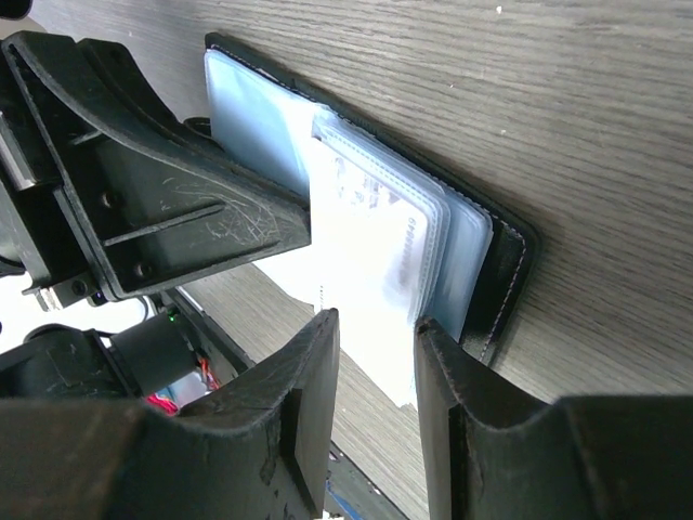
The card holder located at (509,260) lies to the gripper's right.
